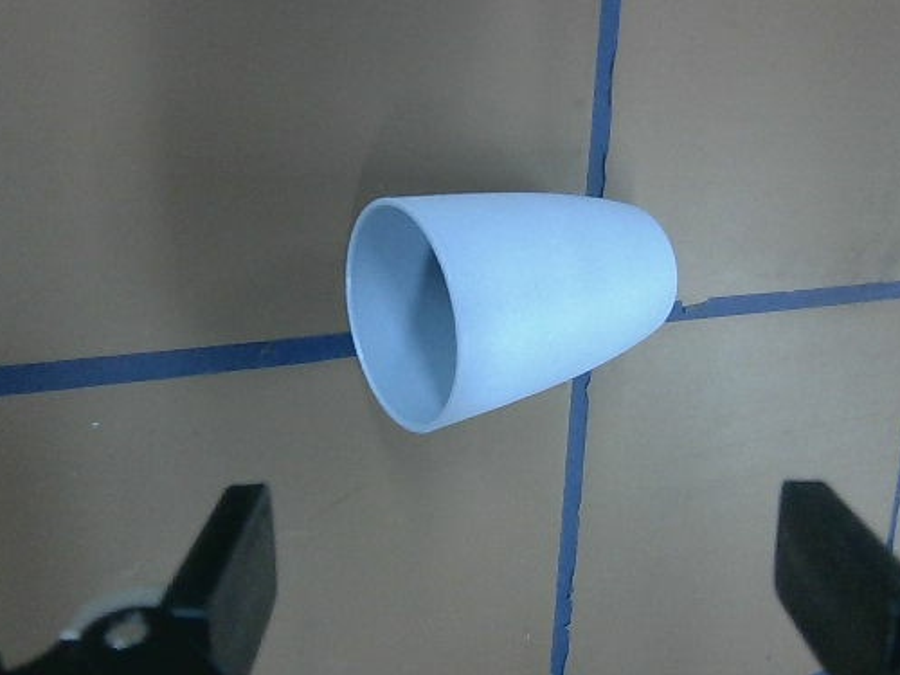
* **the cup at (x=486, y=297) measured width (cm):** 6.8
